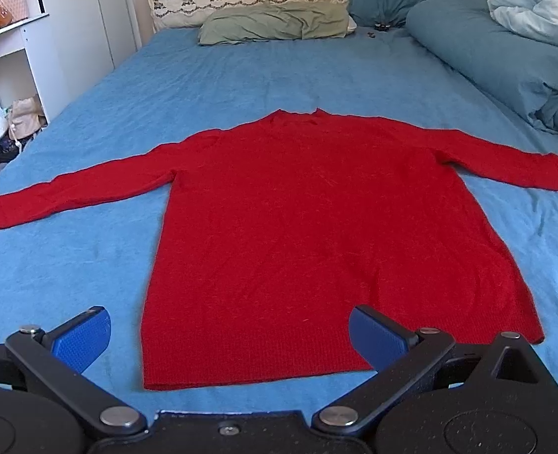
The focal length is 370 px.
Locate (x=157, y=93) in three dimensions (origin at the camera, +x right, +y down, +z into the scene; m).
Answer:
(-0.314, -0.355, 0.886)

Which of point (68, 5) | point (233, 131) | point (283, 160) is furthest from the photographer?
point (68, 5)

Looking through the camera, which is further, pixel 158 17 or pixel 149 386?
pixel 158 17

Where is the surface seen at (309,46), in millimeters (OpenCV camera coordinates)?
(124, -648, 1210)

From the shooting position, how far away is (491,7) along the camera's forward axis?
822 mm

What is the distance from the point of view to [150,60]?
117.6cm

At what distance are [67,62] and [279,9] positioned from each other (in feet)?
2.87

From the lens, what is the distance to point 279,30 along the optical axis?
1313 millimetres

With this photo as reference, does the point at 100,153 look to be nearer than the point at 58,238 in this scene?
No

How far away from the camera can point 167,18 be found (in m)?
1.62

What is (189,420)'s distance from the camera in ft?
0.20

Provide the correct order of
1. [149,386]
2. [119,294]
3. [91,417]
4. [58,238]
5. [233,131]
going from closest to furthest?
[91,417], [149,386], [119,294], [58,238], [233,131]

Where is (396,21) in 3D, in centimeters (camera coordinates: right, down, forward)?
(56.1, -92.0, 142.1)

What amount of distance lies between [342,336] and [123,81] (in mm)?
1024

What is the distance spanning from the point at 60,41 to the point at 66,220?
98.3 cm

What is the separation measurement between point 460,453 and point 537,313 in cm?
37.5

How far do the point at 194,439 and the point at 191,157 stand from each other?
0.57m

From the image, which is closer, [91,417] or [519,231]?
[91,417]

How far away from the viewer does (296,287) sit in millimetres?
365

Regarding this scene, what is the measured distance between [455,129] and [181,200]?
0.53 meters

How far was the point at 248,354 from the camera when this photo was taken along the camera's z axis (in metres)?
0.31

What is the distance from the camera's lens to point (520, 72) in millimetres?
619

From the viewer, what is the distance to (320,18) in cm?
129.8
